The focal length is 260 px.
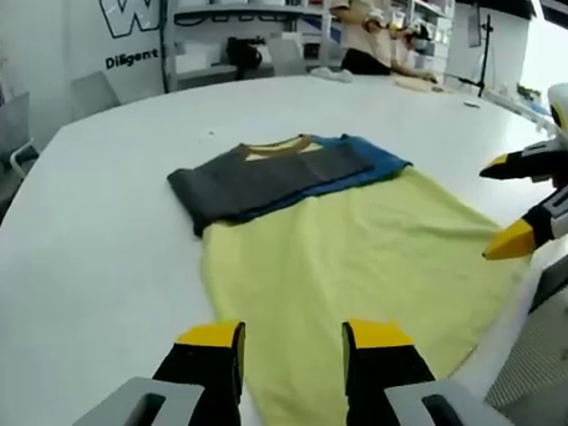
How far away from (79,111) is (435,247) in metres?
1.878

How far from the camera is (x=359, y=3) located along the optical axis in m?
1.098

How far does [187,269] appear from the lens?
0.238 meters

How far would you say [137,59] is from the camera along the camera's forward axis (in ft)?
6.257

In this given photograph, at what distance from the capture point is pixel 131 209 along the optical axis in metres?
0.310

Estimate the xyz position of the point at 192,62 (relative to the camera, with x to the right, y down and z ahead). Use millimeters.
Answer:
(-744, -1181, 1771)

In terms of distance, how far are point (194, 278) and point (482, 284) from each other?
0.290m

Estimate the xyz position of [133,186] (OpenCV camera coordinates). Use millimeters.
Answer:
(-230, -39, 357)

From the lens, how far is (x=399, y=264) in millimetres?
242

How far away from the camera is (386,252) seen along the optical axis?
255 mm

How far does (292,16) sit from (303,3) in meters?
0.463

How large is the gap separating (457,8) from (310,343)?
6137 mm

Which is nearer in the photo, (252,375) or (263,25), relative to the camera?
(252,375)

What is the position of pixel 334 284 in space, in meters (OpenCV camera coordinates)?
(0.044, 0.063, 0.225)

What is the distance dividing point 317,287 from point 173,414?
7.17 inches

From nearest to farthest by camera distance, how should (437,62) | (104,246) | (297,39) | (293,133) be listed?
1. (104,246)
2. (293,133)
3. (297,39)
4. (437,62)

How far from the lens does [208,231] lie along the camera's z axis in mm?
267

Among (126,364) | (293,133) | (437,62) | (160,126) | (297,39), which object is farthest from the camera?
(437,62)

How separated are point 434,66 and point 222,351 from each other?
511.0 centimetres

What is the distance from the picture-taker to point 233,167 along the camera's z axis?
383 mm

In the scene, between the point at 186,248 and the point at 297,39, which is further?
the point at 297,39

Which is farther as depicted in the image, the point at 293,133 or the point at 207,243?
the point at 293,133

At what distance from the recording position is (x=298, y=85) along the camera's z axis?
0.958 m
